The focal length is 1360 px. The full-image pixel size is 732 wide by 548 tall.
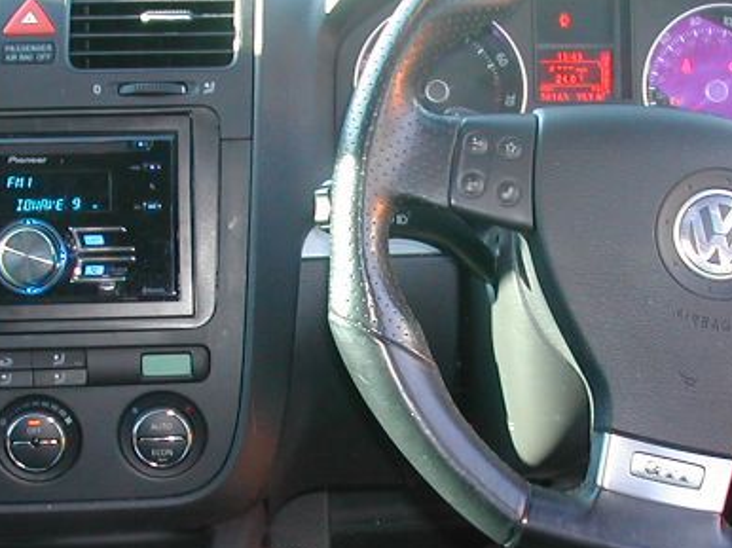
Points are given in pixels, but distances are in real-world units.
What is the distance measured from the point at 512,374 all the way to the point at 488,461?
327 mm

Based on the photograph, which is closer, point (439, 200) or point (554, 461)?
point (439, 200)

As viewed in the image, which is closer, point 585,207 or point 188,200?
point 585,207

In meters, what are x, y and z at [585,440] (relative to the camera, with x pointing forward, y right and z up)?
(1.47, 0.24, -0.18)

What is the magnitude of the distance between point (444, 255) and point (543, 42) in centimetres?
30

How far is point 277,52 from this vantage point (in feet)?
5.46

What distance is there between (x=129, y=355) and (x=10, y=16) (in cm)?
43

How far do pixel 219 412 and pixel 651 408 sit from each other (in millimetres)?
632

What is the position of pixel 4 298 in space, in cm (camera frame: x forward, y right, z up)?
(163, -43, -3)

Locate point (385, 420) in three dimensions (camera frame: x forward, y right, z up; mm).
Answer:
(1235, 18, -133)

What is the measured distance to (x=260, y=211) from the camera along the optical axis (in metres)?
1.65

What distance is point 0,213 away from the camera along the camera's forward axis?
1620 millimetres

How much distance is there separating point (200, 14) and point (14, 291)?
15.7 inches

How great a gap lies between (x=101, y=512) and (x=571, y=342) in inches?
28.4

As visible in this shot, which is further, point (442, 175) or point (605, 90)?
point (605, 90)

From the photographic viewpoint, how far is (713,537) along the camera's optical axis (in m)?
1.21

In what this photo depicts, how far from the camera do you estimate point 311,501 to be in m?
2.34

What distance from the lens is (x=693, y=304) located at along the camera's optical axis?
1.24 metres

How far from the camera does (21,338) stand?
5.37 feet

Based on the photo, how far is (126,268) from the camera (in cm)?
163

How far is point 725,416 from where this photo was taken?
1241 millimetres
